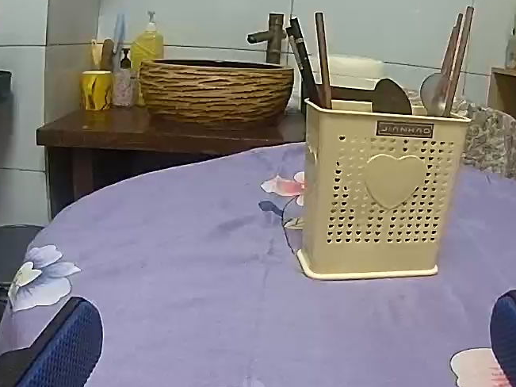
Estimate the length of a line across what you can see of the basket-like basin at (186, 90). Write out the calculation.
True span ≈ 13.7 cm
Edge pixels: (214, 124), (217, 61)
Span in pixels = √((217 - 214)² + (124 - 61)²) = 63 px
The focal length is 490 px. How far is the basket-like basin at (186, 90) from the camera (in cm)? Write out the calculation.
Distance = focal length × true span / span in pixels = 490 × 13.7 / 63 = 106.6 cm
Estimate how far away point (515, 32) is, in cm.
148.0
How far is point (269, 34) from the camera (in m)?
1.331
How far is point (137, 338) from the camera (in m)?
0.312
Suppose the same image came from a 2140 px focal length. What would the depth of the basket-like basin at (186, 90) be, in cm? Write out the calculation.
Distance = focal length × true span / span in pixels = 2140 × 13.7 / 63 = 465.4 cm
